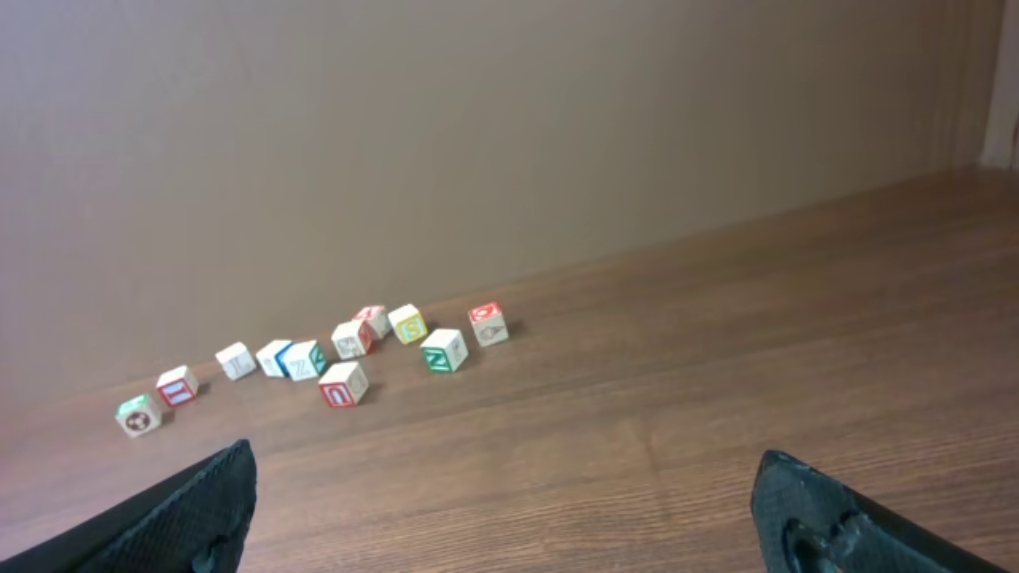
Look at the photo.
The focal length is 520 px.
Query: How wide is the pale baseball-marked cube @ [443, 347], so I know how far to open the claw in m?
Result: 0.039 m
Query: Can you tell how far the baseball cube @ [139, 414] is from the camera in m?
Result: 0.535 m
